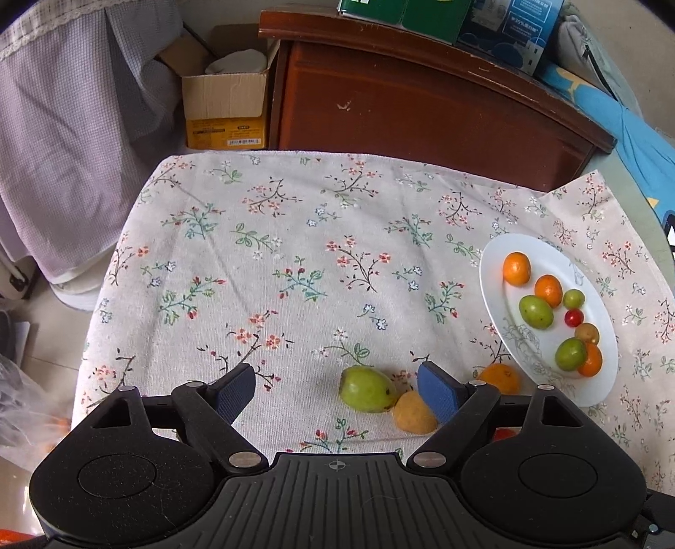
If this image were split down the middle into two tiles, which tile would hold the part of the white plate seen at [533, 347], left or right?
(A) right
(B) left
A
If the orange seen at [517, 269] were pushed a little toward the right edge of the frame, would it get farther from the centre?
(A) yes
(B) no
A
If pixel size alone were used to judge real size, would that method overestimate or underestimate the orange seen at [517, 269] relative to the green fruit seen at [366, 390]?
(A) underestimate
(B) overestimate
A
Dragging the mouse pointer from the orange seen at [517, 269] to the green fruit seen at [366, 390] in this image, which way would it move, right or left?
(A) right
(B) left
B
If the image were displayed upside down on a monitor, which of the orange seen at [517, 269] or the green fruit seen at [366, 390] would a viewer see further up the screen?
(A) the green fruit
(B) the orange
A
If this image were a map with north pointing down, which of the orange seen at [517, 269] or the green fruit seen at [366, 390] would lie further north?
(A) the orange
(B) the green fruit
B
